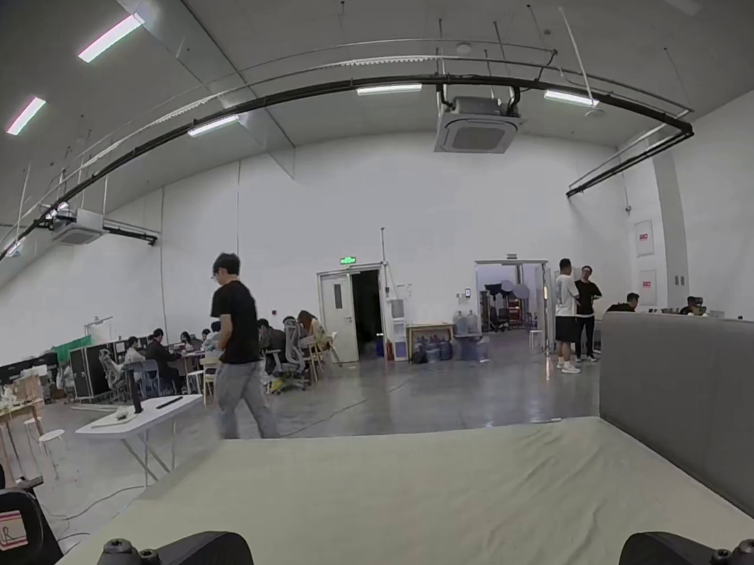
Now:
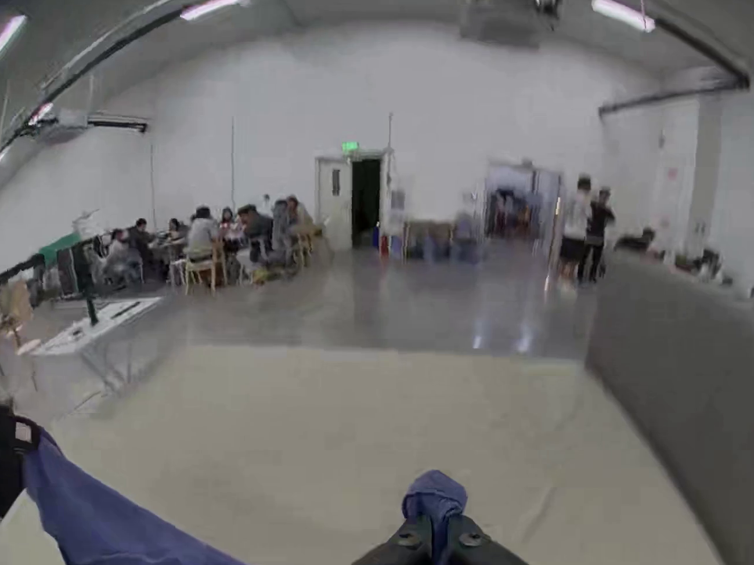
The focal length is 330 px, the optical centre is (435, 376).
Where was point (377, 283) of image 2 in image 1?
[387, 388]
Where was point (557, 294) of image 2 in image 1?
[558, 375]
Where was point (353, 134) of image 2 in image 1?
[350, 250]
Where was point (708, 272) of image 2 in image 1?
[696, 314]
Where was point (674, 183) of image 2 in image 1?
[646, 245]
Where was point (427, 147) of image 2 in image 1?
[418, 255]
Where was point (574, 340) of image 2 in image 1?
[584, 411]
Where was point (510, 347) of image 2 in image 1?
[524, 421]
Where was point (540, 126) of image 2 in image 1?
[517, 219]
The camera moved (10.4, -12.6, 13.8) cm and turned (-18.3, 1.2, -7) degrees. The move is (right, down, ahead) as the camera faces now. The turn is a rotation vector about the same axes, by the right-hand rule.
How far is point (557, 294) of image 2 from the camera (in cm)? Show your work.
In image 1: (558, 375)
Lens distortion: too large to triangulate
Depth by eye: about 460.0 cm
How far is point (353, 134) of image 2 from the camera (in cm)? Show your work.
In image 1: (350, 250)
Lens distortion: too large to triangulate
Depth by eye: about 539.3 cm
